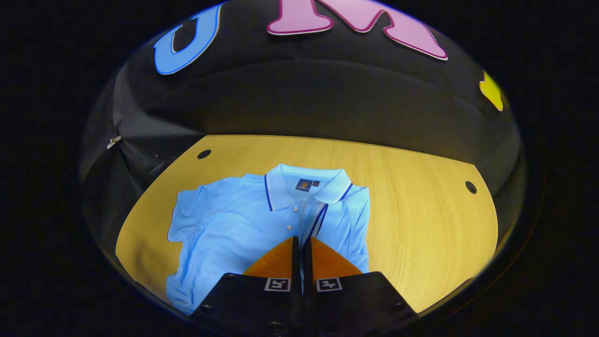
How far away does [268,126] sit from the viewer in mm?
415

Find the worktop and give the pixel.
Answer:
[421,234]

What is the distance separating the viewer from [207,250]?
0.178 metres

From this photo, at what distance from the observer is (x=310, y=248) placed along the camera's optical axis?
0.367 feet

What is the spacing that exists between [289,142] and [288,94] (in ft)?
0.519

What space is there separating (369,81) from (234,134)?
1.498 ft

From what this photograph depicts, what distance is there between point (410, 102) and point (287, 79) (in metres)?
0.278

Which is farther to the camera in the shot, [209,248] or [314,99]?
[314,99]

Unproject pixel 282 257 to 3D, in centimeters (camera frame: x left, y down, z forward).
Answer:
(1.3, 7.3, 9.7)

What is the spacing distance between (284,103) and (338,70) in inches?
6.24

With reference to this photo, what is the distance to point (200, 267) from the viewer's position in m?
0.152

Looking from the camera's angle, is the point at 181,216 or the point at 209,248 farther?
the point at 181,216

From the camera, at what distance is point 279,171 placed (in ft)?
1.061

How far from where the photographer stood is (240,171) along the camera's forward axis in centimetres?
34.5

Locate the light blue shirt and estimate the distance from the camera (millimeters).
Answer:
(243,224), 229 millimeters

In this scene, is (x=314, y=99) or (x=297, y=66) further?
(x=314, y=99)

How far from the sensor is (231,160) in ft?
1.243

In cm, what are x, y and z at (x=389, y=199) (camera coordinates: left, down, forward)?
(-17.0, 5.7, 24.7)

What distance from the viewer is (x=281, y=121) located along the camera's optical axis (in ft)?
1.278
